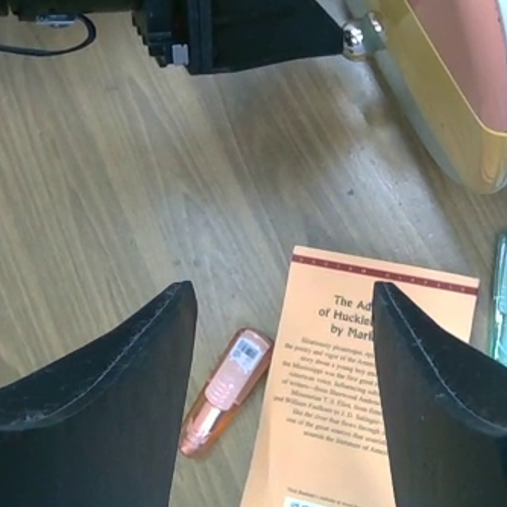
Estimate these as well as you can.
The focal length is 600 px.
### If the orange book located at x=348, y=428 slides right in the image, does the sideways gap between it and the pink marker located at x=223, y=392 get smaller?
no

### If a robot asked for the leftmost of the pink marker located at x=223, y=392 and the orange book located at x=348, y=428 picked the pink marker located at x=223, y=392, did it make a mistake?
no

